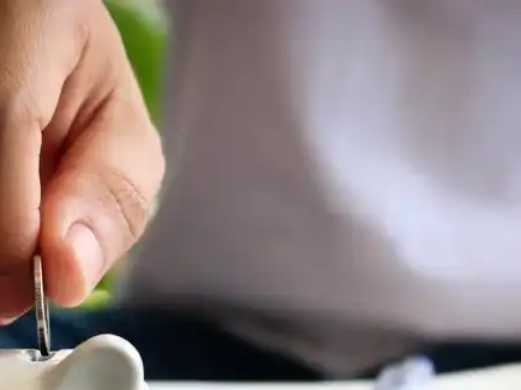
> Measure longest side of the silver coin at pixel (41, 307).
[1] 4.9 cm
[2] 1.2 cm
[3] 2.4 cm
[4] 10.1 cm
[3] 2.4 cm
> Camera-to-silver coin at pixel (41, 307) range?
[1] 10.4 cm
[2] 50.2 cm
[3] 110.2 cm
[4] 22.8 cm
[2] 50.2 cm
